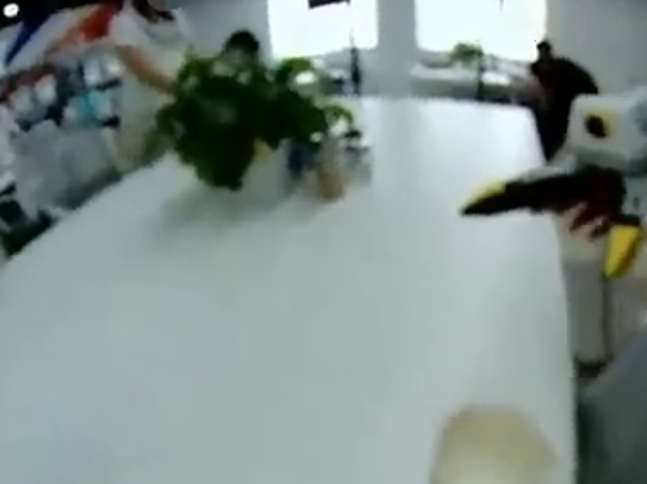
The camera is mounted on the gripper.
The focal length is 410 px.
Guess how far the tabletop near (247, 374) is from the lens.
Options: 160.5 centimeters | 81.2 centimeters | 20.8 centimeters | 41.1 centimeters
=> 41.1 centimeters
The paper cup near (489, 479): less than 10 centimeters from camera?
Options: No | Yes
=> No
Estimate, in the real 3D scene, the distance from the point at (476, 6) to the tabletop near (247, 374).
Options: 278.6 centimeters | 1049.2 centimeters | 143.6 centimeters | 540.7 centimeters
=> 540.7 centimeters
Give the depth of the plant near (247, 117) relative to the camera.
Options: 66.7 centimeters | 117.2 centimeters
=> 66.7 centimeters
How much extra distance from the camera does the point at (281, 88) have compared with the point at (176, 290)?
Options: 23.2 centimeters | 10.9 centimeters
=> 10.9 centimeters
Which of the point at (476, 6) and the point at (457, 134) is at the front, depth-wise?
Options: the point at (457, 134) | the point at (476, 6)
=> the point at (457, 134)
the point at (504, 332) or the point at (220, 221) nearer to camera
Options: the point at (504, 332) | the point at (220, 221)
=> the point at (504, 332)
What is the direct line distance between the paper cup near (489, 479) and the plant near (247, 117)?
Options: 63.6 centimeters | 33.9 centimeters
=> 63.6 centimeters
